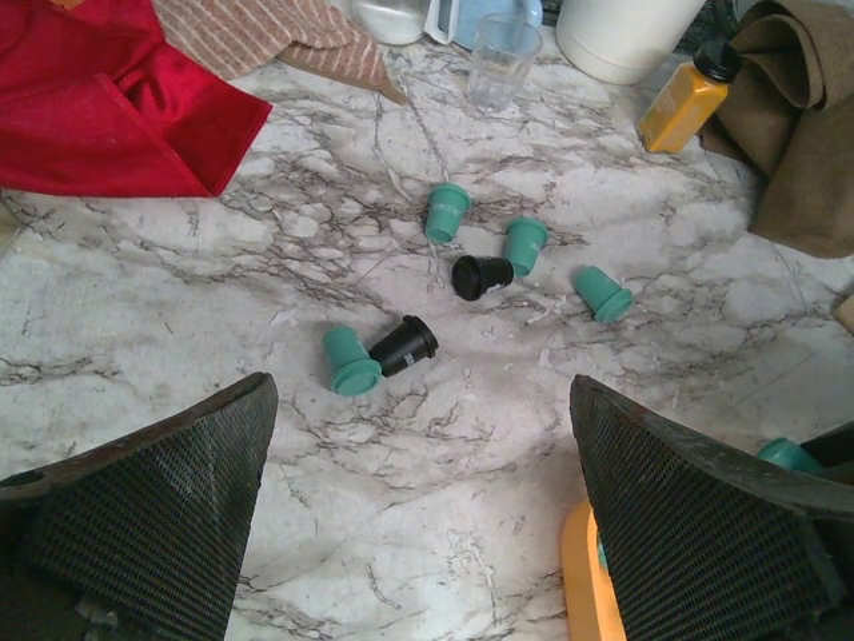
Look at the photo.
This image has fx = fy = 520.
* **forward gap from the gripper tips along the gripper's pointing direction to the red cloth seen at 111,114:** 27 cm.
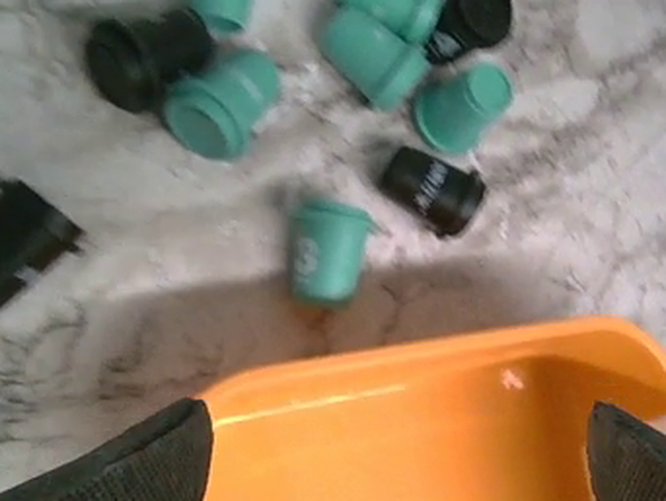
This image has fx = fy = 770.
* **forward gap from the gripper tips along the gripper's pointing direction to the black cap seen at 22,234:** 10 cm.
